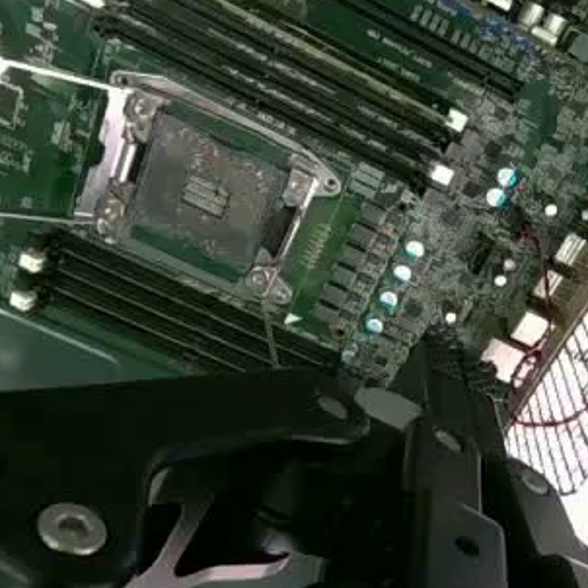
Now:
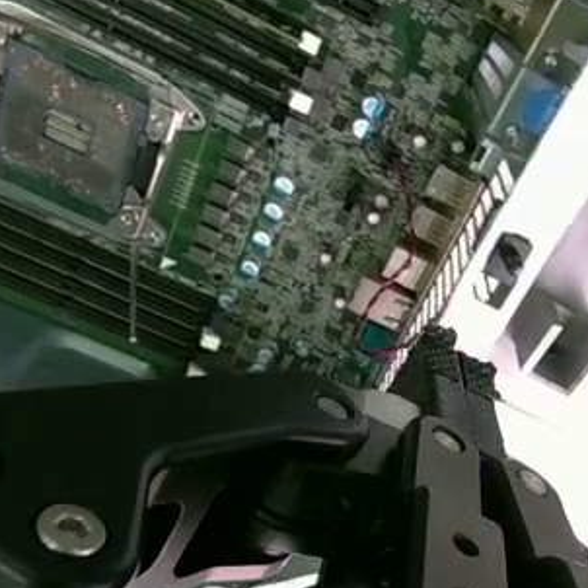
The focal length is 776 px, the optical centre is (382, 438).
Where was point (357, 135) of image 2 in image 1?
[489, 202]
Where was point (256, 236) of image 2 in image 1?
[382, 295]
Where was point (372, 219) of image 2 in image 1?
[499, 281]
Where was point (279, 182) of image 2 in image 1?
[410, 245]
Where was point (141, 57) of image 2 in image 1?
[283, 128]
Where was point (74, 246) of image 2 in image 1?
[203, 303]
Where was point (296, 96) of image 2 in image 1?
[438, 168]
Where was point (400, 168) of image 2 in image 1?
[532, 235]
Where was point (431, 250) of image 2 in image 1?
[558, 313]
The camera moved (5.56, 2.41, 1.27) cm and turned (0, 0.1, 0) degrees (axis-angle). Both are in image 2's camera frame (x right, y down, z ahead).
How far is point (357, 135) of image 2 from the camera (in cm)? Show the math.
Same point in image 1: (489, 202)
Lens distortion: small
Without the rotation = (489, 202) rotated by (0, -0.1, 0) degrees = (488, 202)
Parallax in x = 488 - 357 = 131 px
Pixels from centre = 488 - 382 = 106 px
Depth = (focal length * move right - pixels from centre * move ahead) / parallax = (776 * 5.56 - 106 * 1.27) / 131 = (4314.56 - 134.62) / 131 = 4179.94 / 131 = 31.9 cm
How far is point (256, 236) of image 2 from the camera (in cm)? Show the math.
Same point in image 1: (382, 295)
Lens distortion: small
Without the rotation = (382, 295) rotated by (0, -0.1, 0) degrees = (381, 295)
Parallax in x = 381 - 256 = 125 px
Pixels from centre = 381 - 382 = -1 px
Depth = (focal length * move right - pixels from centre * move ahead) / parallax = (776 * 5.56 - (-1) * 1.27) / 125 = (4314.56 - (-1.27)) / 125 = 4315.83 / 125 = 34.5 cm
